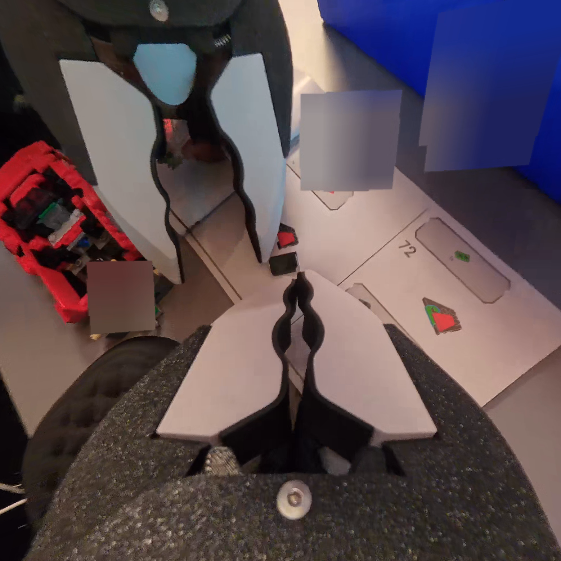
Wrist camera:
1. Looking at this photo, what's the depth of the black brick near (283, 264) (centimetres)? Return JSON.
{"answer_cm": 17.5}
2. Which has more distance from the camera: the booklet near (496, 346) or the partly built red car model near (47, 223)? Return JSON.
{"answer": "partly built red car model"}
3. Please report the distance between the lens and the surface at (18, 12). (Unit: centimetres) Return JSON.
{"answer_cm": 10.4}
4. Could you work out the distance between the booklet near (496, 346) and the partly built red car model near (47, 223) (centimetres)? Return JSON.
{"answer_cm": 28.1}
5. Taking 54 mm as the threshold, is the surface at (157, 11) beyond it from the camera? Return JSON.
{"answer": true}
